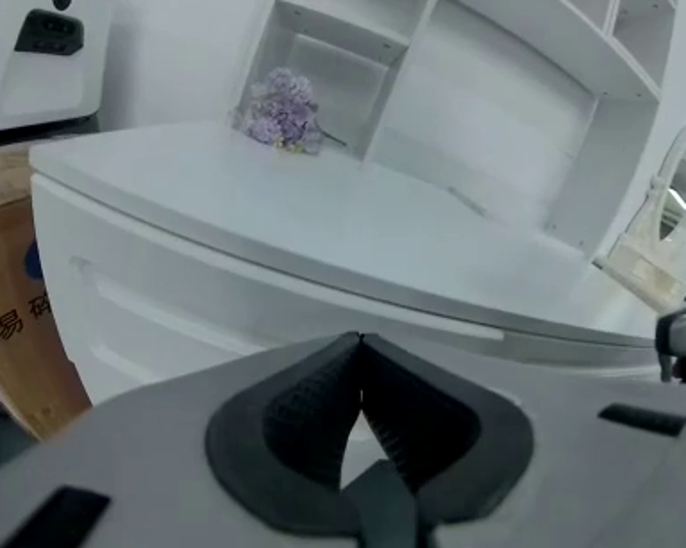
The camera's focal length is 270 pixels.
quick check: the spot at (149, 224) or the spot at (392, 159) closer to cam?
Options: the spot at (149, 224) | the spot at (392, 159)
the spot at (149, 224)
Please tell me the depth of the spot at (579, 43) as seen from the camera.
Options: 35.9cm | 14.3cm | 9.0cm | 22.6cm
35.9cm
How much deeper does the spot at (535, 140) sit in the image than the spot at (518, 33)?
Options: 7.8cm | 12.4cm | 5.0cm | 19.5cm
19.5cm
